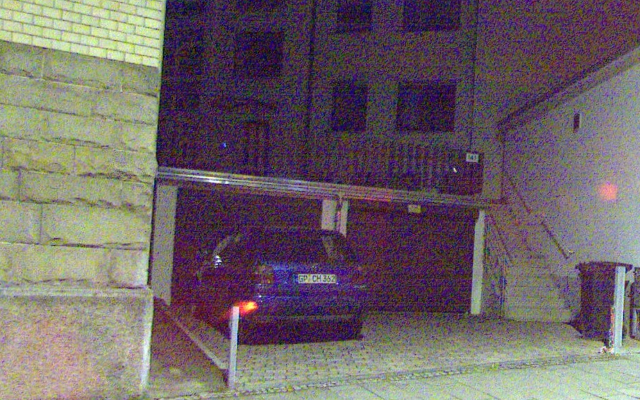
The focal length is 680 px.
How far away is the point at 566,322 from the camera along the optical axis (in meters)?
10.1

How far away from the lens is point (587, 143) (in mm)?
11225

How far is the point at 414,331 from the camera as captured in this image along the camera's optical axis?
9150mm

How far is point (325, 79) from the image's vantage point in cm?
1977

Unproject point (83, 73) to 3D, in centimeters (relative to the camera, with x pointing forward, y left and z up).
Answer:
(588, 179, 93)

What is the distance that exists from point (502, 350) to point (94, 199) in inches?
180

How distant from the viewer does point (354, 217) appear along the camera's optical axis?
13.1 metres

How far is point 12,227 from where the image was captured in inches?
227

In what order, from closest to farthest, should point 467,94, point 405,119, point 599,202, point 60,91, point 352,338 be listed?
point 60,91
point 352,338
point 599,202
point 467,94
point 405,119

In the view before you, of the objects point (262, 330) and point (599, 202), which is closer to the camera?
point (262, 330)

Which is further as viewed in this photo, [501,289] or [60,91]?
[501,289]

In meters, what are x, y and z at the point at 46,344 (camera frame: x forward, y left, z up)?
(5.73, 2.04, -1.08)

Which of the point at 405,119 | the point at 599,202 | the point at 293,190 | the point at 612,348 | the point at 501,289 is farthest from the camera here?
the point at 405,119

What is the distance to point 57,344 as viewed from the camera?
5.74m

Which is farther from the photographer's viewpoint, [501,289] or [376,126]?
[376,126]

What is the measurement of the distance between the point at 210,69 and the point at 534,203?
1108cm

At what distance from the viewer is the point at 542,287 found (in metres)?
12.2

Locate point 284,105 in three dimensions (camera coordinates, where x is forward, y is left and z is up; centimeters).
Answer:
(1980, 87, 253)

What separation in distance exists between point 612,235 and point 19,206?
8023 mm

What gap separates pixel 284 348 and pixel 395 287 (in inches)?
216

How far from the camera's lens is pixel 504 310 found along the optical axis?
1161 centimetres

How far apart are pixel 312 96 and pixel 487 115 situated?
5234 mm

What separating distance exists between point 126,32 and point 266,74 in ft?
46.6
